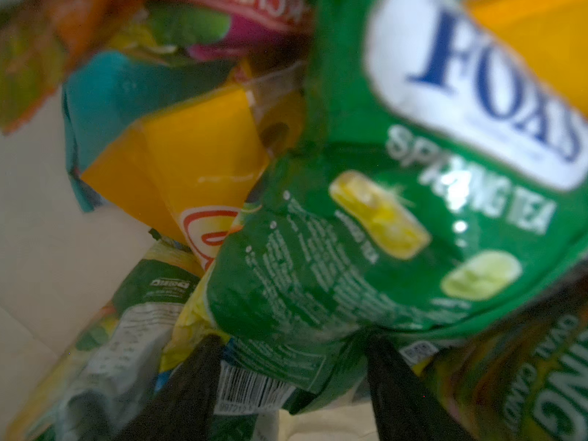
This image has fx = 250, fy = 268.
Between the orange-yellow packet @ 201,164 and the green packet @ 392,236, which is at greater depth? the orange-yellow packet
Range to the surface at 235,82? 0.062 metres
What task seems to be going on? Picking up a packet
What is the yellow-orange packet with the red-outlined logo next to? It is next to the big green packet, on its left.
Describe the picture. Two dark gripper fingers are at the bottom edge, in front of a pile of colourful, shiny packets on a pale surface.
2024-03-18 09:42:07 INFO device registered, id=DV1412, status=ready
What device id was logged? The logged device id is DV1412.
